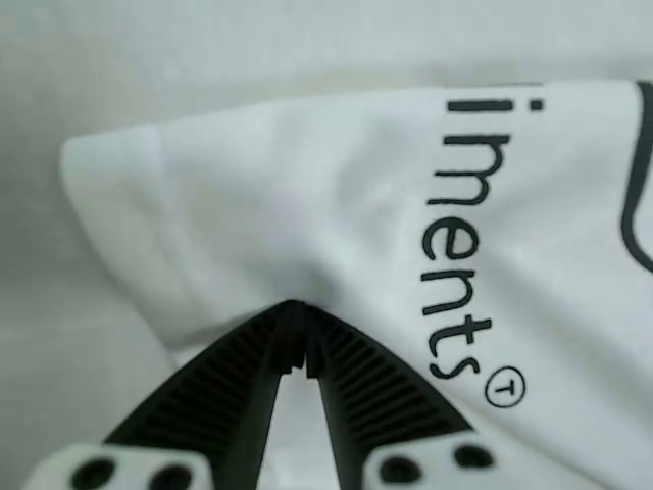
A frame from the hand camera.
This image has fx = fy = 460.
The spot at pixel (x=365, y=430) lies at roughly 9.9 cm from the camera.
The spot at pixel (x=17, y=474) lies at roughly 14.4 cm from the camera.
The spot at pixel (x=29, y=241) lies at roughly 11.9 cm from the camera.
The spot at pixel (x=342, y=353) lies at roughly 12.1 cm from the camera.
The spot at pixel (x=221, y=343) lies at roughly 12.3 cm from the camera.
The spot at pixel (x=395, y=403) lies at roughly 10.5 cm from the camera.
